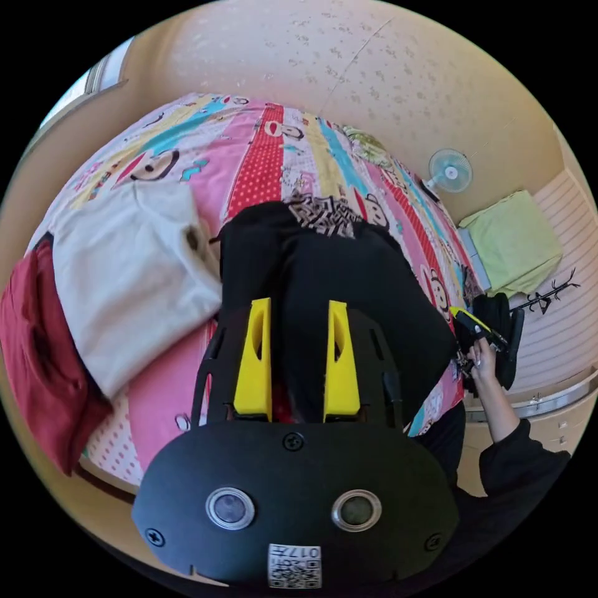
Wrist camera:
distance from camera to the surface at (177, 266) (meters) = 0.202
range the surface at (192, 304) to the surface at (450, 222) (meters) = 1.804
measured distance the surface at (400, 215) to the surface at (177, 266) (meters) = 0.814
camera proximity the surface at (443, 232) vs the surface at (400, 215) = surface at (400, 215)
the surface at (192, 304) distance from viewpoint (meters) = 0.215
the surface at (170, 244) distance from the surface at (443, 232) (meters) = 1.357
